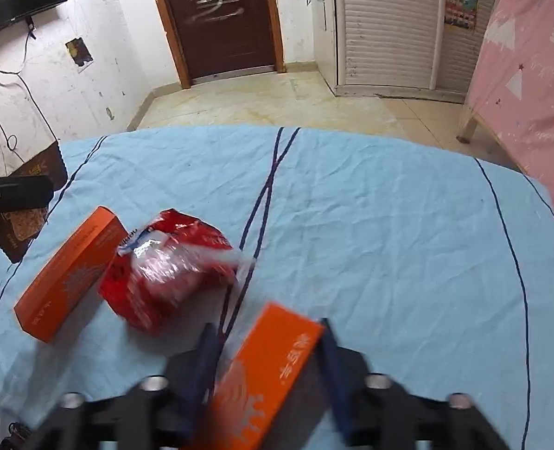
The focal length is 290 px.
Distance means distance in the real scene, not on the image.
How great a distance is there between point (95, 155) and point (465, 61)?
7.897 feet

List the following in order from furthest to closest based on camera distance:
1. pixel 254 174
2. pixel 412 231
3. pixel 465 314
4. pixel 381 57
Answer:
pixel 381 57
pixel 254 174
pixel 412 231
pixel 465 314

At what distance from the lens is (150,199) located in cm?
19.0

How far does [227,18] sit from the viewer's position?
1.82 m

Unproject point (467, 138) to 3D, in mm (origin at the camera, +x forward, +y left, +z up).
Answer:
(1432, -1182, 574)

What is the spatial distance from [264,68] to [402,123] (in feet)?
4.24

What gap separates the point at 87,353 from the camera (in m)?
0.12

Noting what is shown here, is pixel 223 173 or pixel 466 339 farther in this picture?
pixel 223 173

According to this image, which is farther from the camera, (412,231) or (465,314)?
(412,231)

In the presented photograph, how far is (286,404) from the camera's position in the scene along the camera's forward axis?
10.2 cm

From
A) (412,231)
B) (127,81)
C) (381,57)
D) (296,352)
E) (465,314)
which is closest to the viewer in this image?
(296,352)

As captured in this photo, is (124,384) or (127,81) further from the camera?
(127,81)

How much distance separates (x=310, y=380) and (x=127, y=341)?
0.09 meters

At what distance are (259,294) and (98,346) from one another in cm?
9.5

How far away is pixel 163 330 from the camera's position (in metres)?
0.13

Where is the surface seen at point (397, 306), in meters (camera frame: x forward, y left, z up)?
(0.127, -0.060, -0.038)

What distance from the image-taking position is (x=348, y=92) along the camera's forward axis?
1810 millimetres

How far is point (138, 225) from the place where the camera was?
0.576 ft

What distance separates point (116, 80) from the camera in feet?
5.19

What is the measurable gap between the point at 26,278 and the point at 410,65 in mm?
2195

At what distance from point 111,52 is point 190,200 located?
2.08 metres

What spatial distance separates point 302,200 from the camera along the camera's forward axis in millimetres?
174

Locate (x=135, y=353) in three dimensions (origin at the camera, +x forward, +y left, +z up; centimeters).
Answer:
(11.9, 7.1, -6.3)
